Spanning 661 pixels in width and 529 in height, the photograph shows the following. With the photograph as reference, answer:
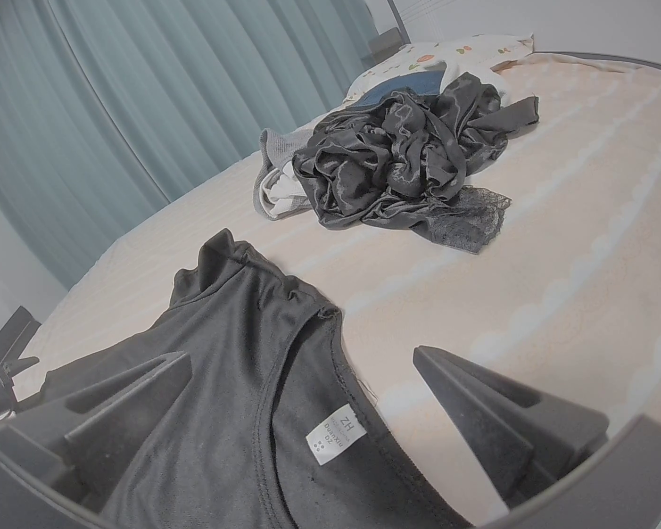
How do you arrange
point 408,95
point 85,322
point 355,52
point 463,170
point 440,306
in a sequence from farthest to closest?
point 355,52 → point 85,322 → point 408,95 → point 463,170 → point 440,306

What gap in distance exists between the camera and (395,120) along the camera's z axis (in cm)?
27.3

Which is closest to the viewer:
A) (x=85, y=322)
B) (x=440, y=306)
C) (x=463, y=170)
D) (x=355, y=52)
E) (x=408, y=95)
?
(x=440, y=306)

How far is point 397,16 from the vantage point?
81.9cm

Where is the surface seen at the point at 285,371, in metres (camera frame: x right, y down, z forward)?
(-0.029, 0.075, 0.162)

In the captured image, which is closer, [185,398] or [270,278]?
[185,398]

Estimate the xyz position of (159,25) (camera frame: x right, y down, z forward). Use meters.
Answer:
(-0.921, -1.322, 0.746)

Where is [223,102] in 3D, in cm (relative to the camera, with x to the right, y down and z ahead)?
(-60.6, -93.6, 113.1)

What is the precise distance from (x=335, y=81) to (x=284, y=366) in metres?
1.601

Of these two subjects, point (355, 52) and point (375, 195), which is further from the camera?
point (355, 52)

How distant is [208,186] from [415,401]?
103.8cm

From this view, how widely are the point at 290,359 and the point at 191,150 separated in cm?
155.2

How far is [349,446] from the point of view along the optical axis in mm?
117

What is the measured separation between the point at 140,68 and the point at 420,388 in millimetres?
1794

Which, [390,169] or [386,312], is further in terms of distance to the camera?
[390,169]

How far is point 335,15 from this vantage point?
3.256 feet

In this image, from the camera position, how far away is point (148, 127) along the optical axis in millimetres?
1079

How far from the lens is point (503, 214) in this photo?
0.186m

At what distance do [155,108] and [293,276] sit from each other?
1572 mm

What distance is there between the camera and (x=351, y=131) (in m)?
0.224

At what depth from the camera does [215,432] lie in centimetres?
14.1

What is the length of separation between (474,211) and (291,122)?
141.4 centimetres

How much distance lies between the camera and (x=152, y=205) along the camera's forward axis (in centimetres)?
136.9
